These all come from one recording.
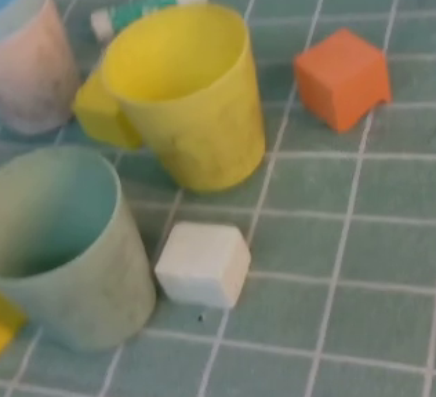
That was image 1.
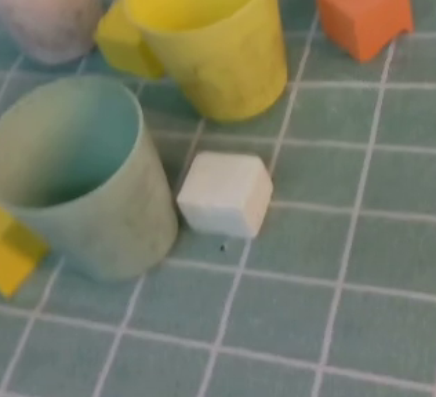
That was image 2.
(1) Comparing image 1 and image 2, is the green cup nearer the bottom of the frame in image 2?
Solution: no
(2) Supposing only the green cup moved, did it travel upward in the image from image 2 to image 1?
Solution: no
